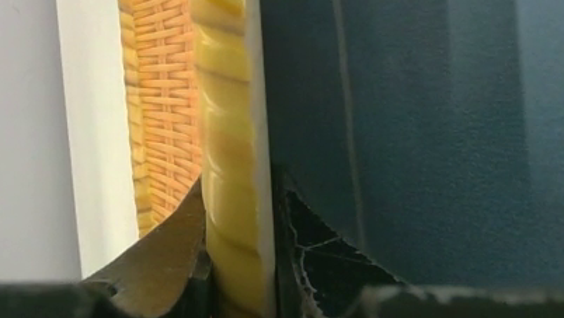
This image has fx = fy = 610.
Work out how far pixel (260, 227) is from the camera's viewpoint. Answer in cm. 8.7 cm
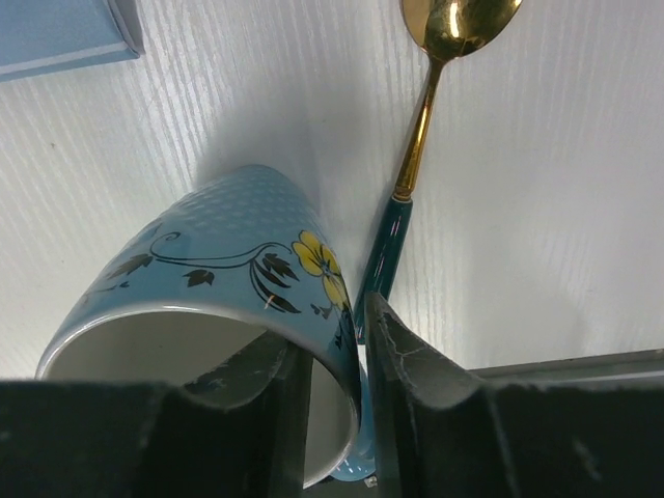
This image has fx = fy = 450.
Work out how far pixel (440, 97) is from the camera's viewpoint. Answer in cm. 17.1 cm
